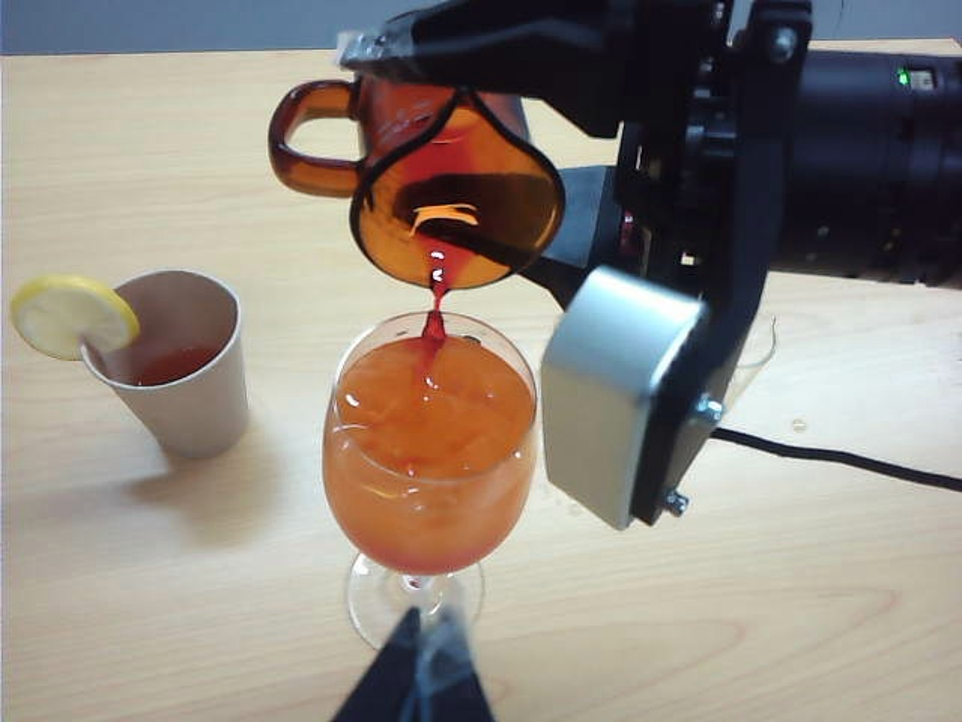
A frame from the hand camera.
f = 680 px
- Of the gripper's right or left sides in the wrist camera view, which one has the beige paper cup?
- left
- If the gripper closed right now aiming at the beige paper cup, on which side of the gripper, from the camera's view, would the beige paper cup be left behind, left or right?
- left
